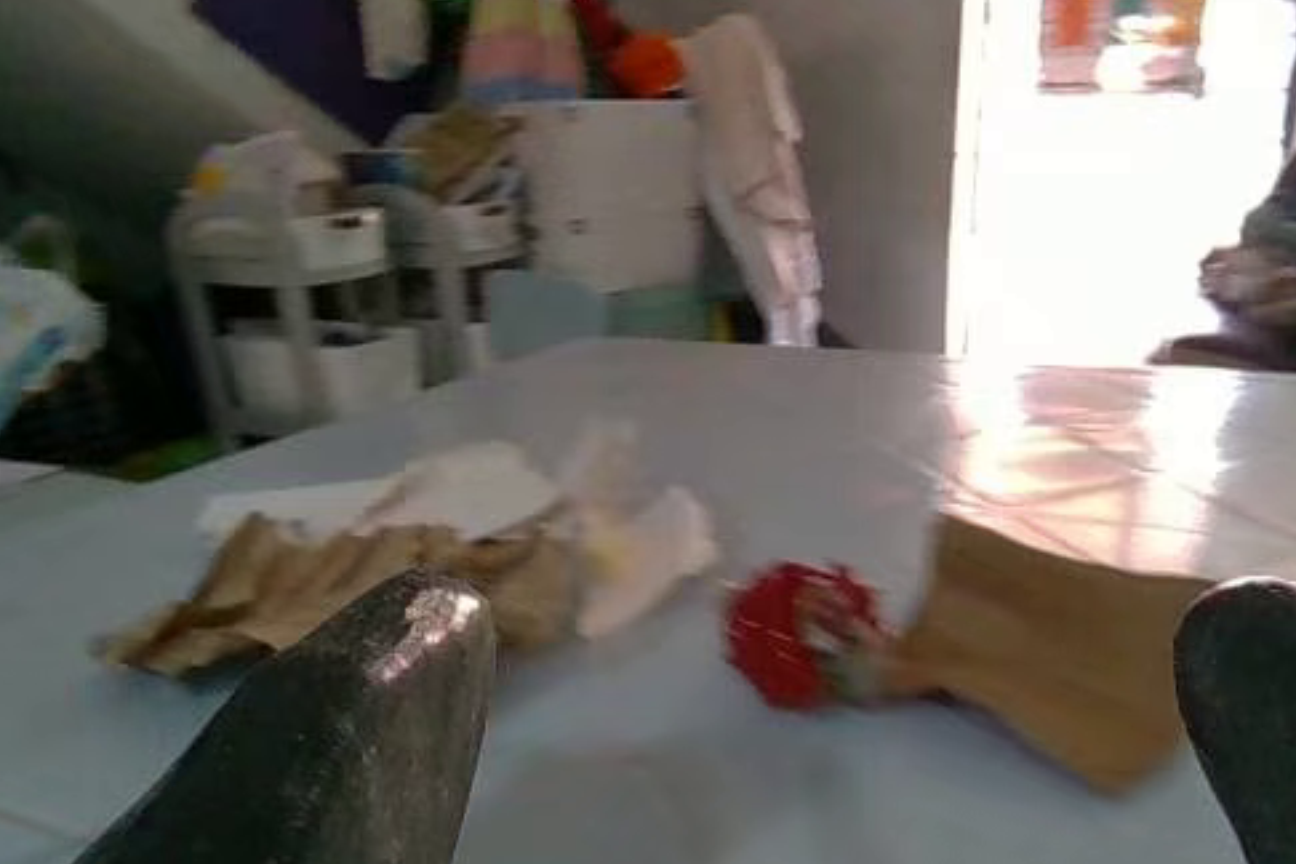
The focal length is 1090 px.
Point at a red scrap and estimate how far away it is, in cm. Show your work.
Position in the image: (798, 630)
Opposite edges: (726, 637), (878, 637)
Span in pixels = 878 - 726 = 152 px
True span ≈ 4.7 cm
Distance from the camera = focal length × true span / span in pixels = 1090 × 4.7 / 152 = 33.7 cm
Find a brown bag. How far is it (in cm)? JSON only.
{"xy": [1065, 652], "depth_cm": 35.1}
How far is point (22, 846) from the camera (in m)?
0.284
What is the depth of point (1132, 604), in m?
0.345
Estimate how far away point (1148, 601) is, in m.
0.343
